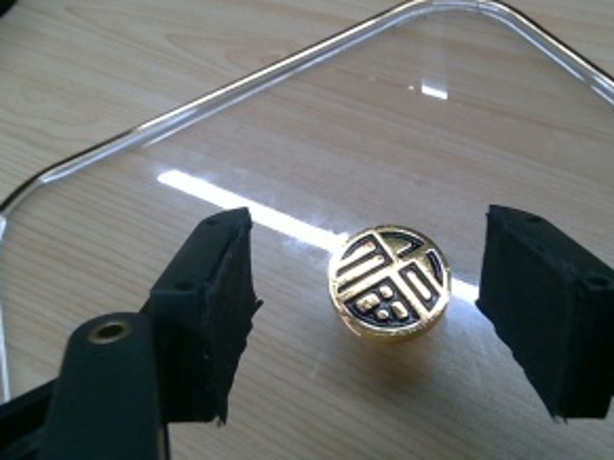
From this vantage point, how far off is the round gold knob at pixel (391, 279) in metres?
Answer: That's 0.122 metres.
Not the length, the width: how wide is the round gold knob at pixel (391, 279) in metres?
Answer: Looks like 0.032 metres.
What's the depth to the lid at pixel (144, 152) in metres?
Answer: Maybe 0.196 metres.
